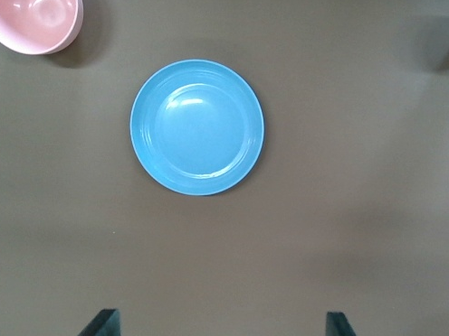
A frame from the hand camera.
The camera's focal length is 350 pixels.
Relative to the camera, the blue plate at (195, 116) sits at a depth of 535 mm.
The real width of the blue plate at (195, 116) is roughly 200 mm.
